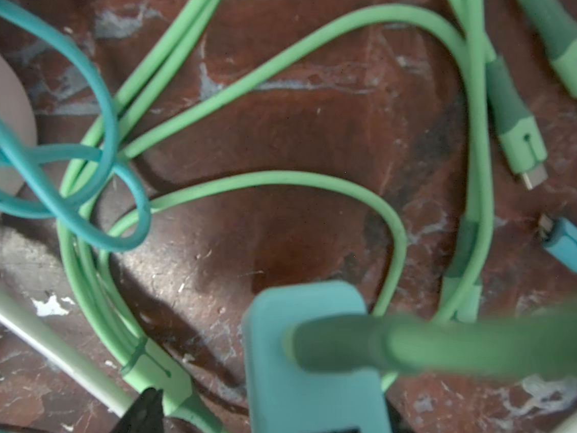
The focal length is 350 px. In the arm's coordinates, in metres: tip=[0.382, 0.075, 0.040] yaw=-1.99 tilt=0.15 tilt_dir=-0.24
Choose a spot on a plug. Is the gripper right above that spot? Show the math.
Plug: at (318, 416)
Going straight down, the gripper lands at: (255, 327)
Offset right in the image ≈ 0.013 m
Offset up in the image ≈ 0.021 m, ignoring height (the point only appears below the landing spot because of the viewpoint)
Image right, in the arm's axes = (cos(yaw), sin(yaw)) = (cos(-1.99), sin(-1.99)) = (-0.407, -0.913)
Image up, in the arm's axes = (-sin(yaw), cos(yaw)) = (0.913, -0.407)
Move = offset right · image right + offset up · image up = 0.013 · (-0.407, -0.913) + 0.021 · (0.913, -0.407) = (0.014, -0.020) m
Goal = tip + move = (0.382, 0.075) + (0.014, -0.020) = (0.396, 0.055) m
Length of the move = √(0.014² + (-0.020)²) = 0.024 m
Lined up (within 0.02 m)? 0.024 ≥ 0.02, so no
